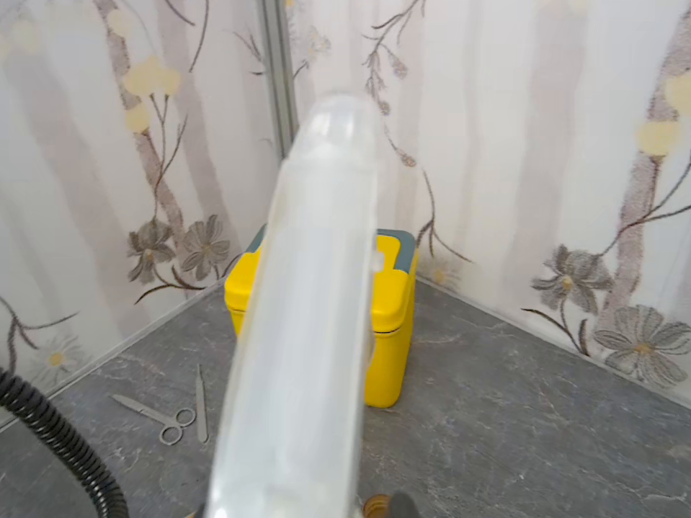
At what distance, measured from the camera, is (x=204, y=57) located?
28.12 inches

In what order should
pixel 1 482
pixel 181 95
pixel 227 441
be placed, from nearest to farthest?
pixel 227 441
pixel 1 482
pixel 181 95

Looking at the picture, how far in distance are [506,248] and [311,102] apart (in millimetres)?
381

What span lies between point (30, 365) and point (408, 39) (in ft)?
2.248

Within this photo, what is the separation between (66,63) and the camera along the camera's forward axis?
0.576 meters

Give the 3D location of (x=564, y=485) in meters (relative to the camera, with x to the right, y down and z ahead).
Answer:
(0.222, 0.217, 0.530)

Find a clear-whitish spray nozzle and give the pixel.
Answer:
(305,324)

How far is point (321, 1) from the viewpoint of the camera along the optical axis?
721mm

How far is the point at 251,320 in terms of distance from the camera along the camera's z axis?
0.280ft

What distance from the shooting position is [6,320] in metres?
0.622

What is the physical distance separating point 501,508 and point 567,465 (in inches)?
3.55

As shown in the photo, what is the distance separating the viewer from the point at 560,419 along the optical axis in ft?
1.937

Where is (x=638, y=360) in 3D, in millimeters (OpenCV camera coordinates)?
(355, 116, 643)

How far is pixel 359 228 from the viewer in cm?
9.4

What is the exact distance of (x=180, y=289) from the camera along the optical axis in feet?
2.704

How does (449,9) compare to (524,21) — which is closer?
(524,21)

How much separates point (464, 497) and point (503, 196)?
0.353m

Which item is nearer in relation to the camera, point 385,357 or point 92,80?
point 385,357
